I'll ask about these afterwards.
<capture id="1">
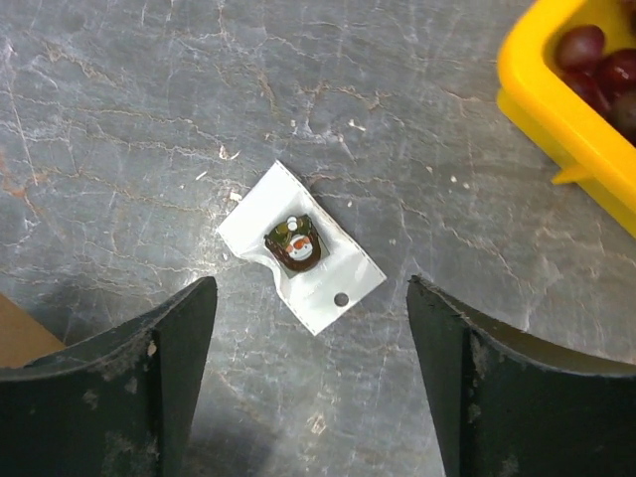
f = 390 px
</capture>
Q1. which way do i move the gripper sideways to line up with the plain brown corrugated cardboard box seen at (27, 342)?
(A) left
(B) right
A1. A

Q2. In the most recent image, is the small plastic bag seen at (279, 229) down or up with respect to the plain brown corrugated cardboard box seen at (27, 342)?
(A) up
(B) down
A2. A

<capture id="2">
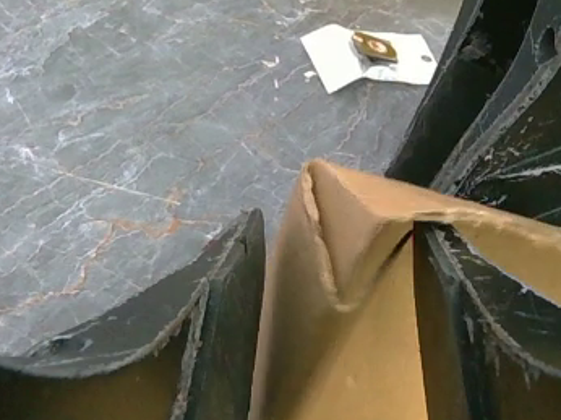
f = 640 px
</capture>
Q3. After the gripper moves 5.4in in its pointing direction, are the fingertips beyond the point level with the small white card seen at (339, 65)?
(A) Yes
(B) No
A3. B

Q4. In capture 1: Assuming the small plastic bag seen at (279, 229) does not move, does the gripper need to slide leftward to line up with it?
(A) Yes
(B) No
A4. A

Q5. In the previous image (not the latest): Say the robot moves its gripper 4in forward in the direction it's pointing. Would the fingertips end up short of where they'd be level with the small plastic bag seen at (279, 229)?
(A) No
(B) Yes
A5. A

